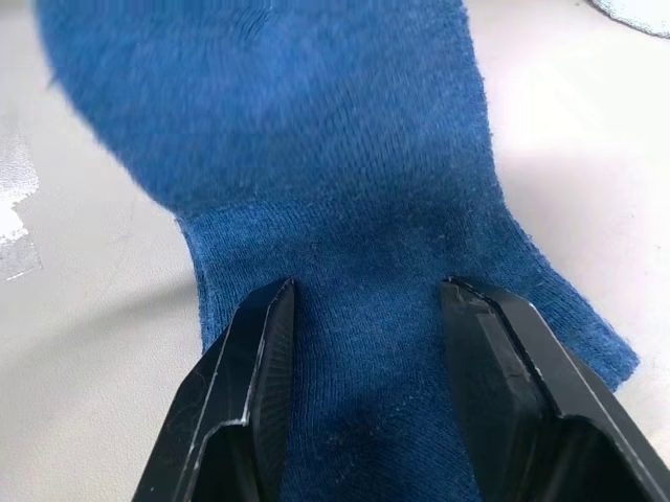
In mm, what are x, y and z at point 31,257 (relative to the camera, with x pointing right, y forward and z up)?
(-79, 109, -2)

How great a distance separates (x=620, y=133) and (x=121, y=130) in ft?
0.460

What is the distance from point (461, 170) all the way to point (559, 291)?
0.036 m

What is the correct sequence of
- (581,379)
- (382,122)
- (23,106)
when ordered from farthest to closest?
(23,106)
(382,122)
(581,379)

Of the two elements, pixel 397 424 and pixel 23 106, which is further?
pixel 23 106

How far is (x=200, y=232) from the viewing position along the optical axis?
95 mm

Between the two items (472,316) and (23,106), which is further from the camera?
(23,106)

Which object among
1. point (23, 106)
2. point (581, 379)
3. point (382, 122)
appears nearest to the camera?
point (581, 379)

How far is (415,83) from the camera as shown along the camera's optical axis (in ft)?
0.273

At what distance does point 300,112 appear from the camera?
3.26 inches

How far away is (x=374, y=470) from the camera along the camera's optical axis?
0.284 ft

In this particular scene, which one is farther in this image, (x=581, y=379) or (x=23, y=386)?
(x=23, y=386)

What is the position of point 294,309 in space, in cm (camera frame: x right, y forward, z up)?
(-0.8, 9.4, -1.3)

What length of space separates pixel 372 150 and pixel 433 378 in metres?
0.052

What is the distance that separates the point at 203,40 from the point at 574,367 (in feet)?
0.280

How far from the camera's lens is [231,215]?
9.3cm

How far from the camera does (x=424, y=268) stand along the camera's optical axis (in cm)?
9.5

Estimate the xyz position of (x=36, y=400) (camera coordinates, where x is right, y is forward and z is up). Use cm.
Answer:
(-6.9, 9.6, -3.5)

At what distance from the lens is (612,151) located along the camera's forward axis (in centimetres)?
12.2

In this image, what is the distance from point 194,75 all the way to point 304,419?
7.4 centimetres

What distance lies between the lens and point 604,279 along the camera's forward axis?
0.106 m

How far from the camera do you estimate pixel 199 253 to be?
0.095 meters

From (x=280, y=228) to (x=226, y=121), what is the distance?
25 millimetres
